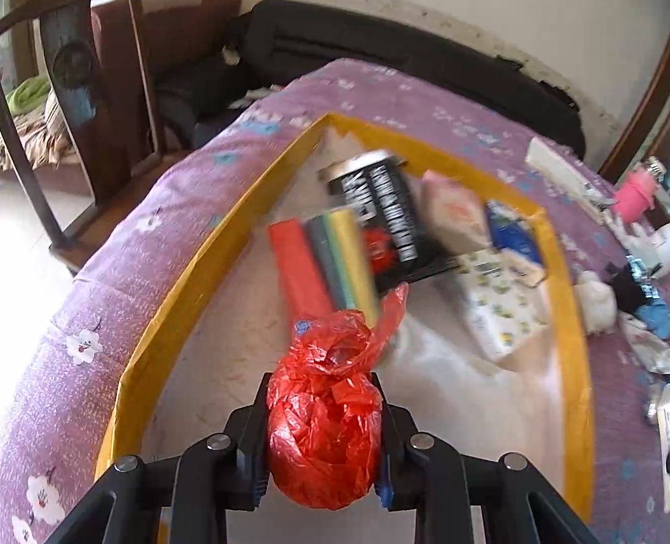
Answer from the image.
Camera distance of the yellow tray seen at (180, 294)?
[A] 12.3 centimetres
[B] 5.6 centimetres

[A] 12.3 centimetres

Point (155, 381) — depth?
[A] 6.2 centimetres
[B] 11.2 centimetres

[B] 11.2 centimetres

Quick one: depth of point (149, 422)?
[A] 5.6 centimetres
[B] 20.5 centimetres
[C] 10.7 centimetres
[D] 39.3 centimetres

[C] 10.7 centimetres

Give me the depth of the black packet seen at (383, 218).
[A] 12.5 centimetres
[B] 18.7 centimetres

[B] 18.7 centimetres

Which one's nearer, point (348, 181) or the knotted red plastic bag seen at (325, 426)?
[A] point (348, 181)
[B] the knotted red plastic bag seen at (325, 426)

[B] the knotted red plastic bag seen at (325, 426)

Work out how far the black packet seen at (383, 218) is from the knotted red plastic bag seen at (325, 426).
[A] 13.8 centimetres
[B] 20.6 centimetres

[A] 13.8 centimetres

